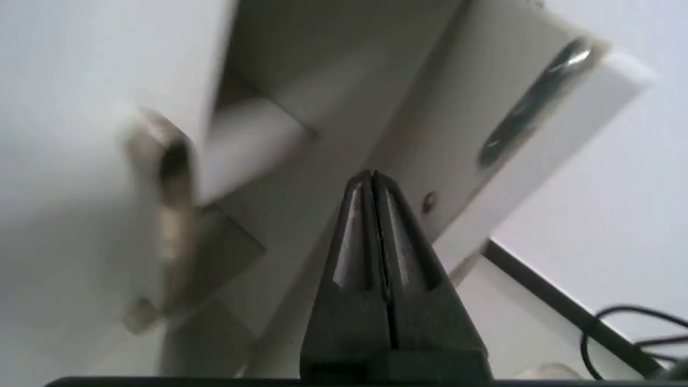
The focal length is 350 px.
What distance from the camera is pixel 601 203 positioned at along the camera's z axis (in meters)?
1.046

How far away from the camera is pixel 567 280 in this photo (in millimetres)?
1167

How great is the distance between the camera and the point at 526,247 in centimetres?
120.8

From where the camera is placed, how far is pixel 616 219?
3.465 ft

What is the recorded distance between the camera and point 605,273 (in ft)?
3.609

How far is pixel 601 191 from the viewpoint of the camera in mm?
1007

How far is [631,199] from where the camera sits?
0.978 metres

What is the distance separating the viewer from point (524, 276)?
3.967 ft

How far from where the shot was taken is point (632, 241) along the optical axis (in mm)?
1059

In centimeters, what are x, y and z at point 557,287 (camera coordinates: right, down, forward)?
(72.9, 29.9, 116.0)
